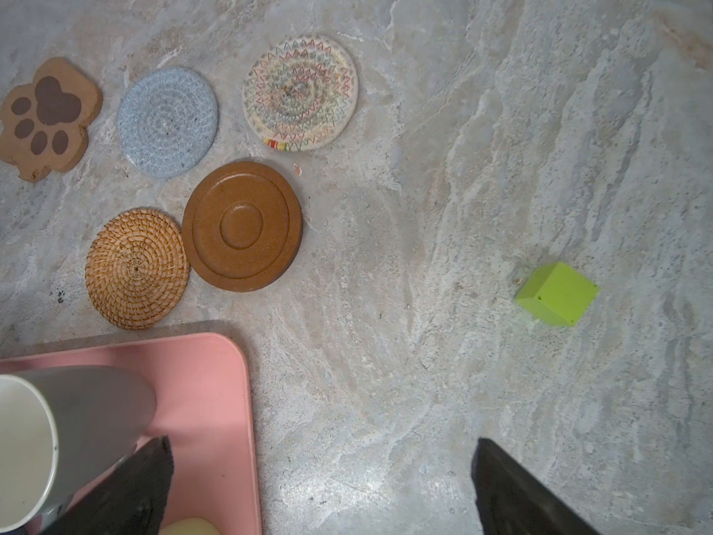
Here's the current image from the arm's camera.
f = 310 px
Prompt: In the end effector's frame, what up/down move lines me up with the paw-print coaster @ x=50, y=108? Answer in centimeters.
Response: 8.8 up

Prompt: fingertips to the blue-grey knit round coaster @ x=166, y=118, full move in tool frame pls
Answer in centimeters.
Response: 15.2 left, 8.0 up, 27.5 forward

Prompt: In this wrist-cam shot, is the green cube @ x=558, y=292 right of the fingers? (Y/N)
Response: Y

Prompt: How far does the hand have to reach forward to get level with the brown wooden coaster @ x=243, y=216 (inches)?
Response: 8.1

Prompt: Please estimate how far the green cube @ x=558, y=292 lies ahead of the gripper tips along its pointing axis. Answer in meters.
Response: 0.118

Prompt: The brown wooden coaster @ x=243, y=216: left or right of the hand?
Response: left

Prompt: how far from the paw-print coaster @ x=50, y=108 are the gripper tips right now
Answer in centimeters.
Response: 43.2

